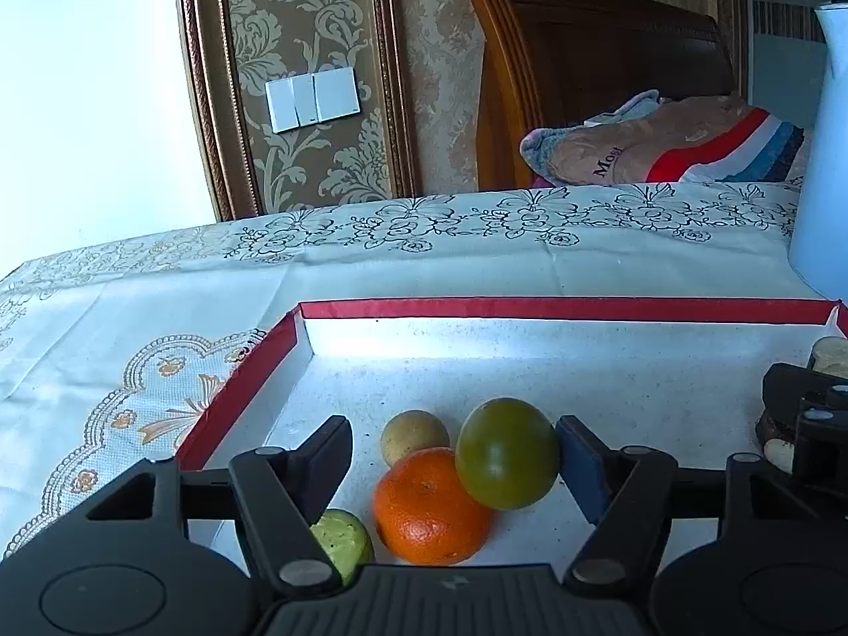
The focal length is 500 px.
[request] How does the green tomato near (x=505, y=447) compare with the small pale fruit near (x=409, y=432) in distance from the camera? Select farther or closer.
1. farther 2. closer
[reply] 2.
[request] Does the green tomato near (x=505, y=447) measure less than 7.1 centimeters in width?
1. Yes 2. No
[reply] 1.
